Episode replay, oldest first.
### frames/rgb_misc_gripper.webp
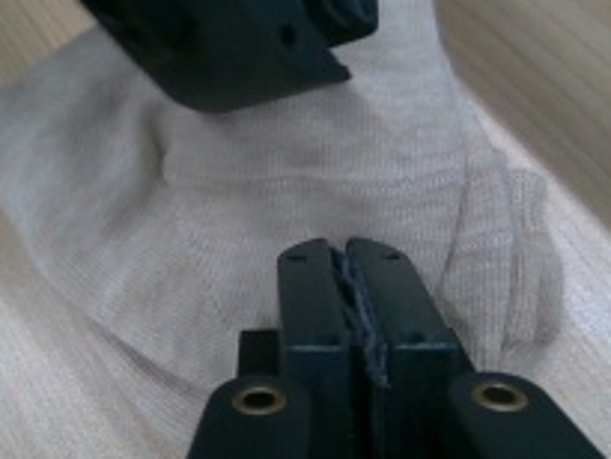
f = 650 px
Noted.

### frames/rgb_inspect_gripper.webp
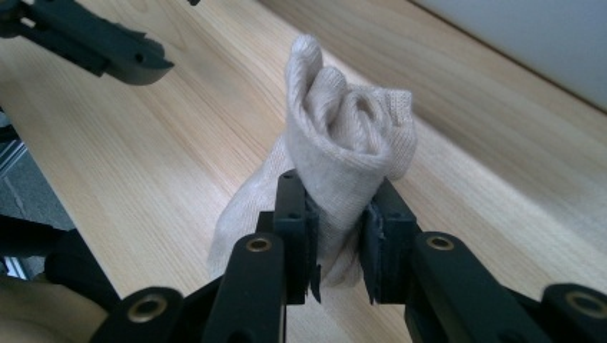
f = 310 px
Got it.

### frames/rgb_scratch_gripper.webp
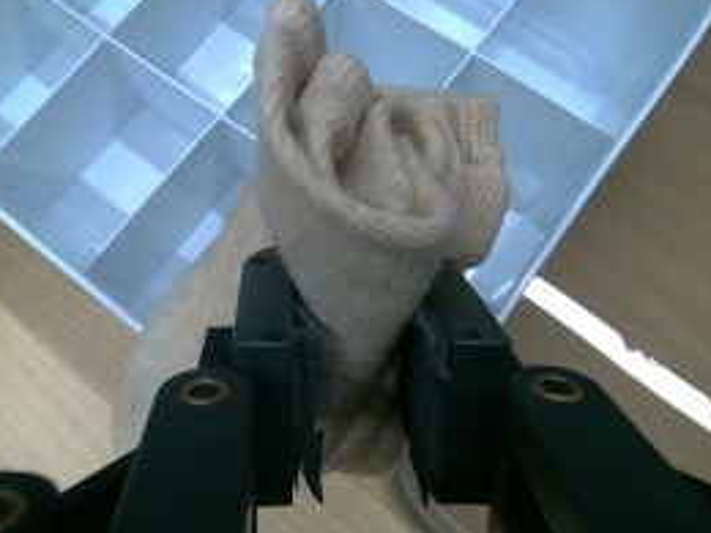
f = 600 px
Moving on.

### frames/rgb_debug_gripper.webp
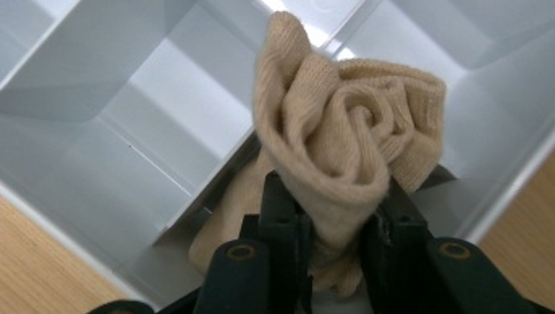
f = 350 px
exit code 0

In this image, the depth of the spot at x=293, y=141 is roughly 7.4 centimetres.
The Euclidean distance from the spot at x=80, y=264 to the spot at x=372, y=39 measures 16.9 centimetres.
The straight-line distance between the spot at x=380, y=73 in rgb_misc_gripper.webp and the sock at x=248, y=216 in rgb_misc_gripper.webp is 3.3 centimetres.
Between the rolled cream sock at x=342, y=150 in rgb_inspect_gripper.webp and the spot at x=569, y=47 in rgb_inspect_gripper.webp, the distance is 9.7 centimetres.
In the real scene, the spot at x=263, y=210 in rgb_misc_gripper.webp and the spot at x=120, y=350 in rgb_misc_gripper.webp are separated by 4.2 centimetres, point to point.
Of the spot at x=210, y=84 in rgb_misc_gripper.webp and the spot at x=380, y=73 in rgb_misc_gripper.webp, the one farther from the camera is the spot at x=380, y=73 in rgb_misc_gripper.webp.
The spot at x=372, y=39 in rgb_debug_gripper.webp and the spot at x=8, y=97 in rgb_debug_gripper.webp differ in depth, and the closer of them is the spot at x=8, y=97 in rgb_debug_gripper.webp.
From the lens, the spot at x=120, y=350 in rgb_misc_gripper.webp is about 12.2 centimetres away.
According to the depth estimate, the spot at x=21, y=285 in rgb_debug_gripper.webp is 16.2 centimetres from the camera.
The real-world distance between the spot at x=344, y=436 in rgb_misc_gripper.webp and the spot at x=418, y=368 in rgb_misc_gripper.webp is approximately 1.1 centimetres.
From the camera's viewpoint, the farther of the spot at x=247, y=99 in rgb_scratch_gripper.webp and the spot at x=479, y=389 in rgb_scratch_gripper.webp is the spot at x=247, y=99 in rgb_scratch_gripper.webp.
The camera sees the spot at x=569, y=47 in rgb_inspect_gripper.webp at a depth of 10.8 centimetres.
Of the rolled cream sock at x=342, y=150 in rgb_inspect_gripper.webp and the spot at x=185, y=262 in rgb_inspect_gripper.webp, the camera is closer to the rolled cream sock at x=342, y=150 in rgb_inspect_gripper.webp.
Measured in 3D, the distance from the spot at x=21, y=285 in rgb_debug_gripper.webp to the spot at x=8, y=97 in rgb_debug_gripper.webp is 9.9 centimetres.
